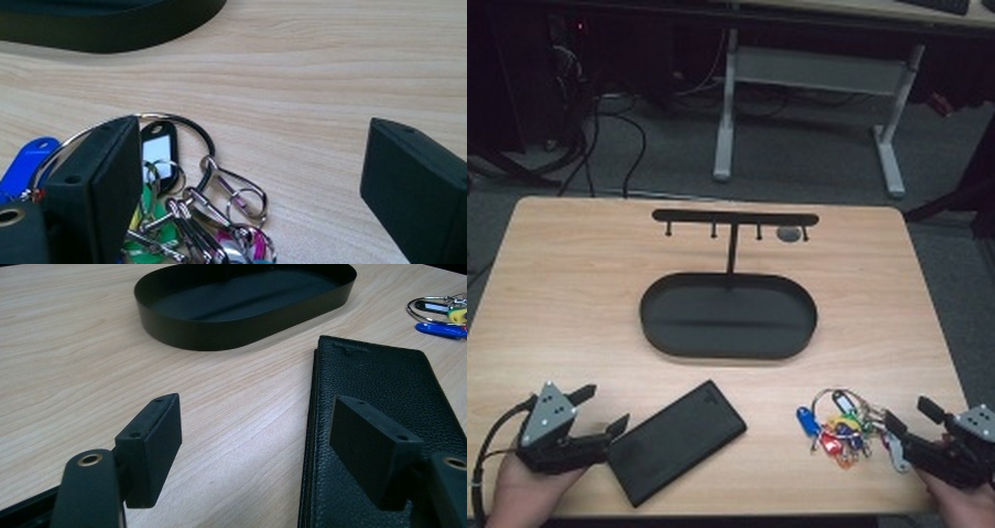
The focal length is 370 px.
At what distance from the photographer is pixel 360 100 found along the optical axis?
0.194 meters

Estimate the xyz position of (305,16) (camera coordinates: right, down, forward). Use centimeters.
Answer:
(5.1, -8.2, 26.2)

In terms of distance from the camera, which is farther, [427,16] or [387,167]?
[427,16]

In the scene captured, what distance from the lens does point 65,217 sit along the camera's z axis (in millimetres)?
70

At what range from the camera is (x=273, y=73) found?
0.719ft

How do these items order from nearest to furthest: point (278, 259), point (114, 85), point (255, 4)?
point (278, 259)
point (114, 85)
point (255, 4)

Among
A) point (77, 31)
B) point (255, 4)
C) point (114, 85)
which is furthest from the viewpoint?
point (255, 4)

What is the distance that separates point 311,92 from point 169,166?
88 mm

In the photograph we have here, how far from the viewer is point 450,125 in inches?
6.92

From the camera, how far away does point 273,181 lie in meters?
0.165

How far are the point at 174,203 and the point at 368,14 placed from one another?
191 mm

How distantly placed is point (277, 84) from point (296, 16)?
7.8 centimetres

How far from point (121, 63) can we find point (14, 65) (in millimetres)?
86

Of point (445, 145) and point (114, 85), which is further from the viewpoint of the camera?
point (114, 85)

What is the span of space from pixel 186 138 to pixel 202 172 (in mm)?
25

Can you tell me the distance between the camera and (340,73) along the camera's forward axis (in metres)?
0.212

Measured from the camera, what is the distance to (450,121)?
177mm

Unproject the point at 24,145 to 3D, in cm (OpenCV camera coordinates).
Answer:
(-11.6, 0.8, 20.1)

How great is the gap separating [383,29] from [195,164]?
153 millimetres

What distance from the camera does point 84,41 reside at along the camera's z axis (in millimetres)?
256

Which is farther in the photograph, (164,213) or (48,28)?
(48,28)

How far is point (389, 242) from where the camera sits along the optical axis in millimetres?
139

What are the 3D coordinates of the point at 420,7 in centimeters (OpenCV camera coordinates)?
(12.6, -8.4, 25.2)
